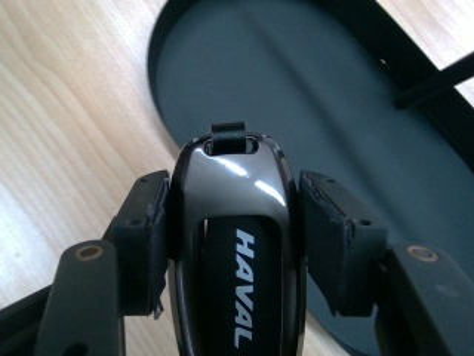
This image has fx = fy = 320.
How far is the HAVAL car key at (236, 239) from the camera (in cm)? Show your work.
True size ≈ 3.5 cm
Edge pixels: (171, 239), (299, 239)
Apparent size = 299 − 171 = 128 px
Depth = focal length × true size / apparent size = 320 × 3.5 / 128 = 8.8 cm
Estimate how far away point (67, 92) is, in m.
0.227
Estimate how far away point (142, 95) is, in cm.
22.6
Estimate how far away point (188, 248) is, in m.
0.084
